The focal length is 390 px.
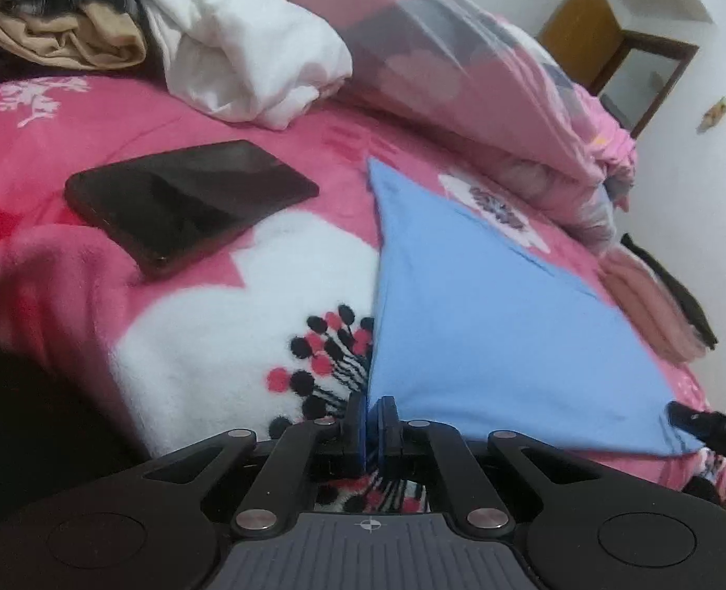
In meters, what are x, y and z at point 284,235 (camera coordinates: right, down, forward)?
(-0.041, -0.031, 0.200)

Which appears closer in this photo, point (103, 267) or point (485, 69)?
point (103, 267)

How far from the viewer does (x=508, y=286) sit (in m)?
0.323

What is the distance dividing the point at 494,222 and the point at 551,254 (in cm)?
14.7

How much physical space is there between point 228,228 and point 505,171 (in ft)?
2.444

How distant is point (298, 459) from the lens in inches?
3.20

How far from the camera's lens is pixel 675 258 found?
4.688 feet

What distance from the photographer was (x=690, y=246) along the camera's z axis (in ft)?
4.459

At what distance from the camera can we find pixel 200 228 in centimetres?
16.0

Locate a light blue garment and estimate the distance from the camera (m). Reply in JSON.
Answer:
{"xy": [486, 326], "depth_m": 0.247}

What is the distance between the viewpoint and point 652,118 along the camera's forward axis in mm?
1705

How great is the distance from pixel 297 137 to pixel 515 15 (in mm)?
2577

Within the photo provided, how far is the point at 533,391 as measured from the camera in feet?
0.720

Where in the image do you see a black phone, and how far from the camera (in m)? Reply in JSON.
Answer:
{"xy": [188, 200], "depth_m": 0.170}

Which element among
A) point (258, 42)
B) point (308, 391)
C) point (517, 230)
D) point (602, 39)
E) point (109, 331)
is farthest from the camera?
point (602, 39)

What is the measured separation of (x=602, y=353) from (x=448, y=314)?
228mm

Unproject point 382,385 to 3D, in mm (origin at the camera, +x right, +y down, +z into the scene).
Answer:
(8, 38, 161)

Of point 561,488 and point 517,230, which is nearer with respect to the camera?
point 561,488

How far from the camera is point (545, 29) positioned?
1.897 m

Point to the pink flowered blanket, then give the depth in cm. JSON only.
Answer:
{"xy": [57, 143], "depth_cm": 15.0}
